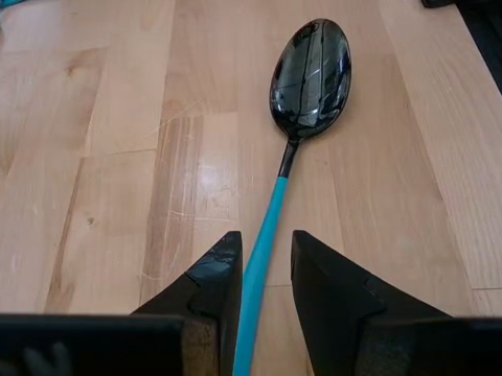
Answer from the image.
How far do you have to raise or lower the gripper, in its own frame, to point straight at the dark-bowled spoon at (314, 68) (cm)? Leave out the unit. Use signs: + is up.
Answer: 5.5
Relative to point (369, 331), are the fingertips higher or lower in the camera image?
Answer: higher
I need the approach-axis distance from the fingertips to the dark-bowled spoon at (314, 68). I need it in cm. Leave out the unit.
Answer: 8.5
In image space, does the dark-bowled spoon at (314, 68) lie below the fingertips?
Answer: no
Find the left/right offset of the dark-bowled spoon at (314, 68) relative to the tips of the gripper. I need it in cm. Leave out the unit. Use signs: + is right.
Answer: 3.1
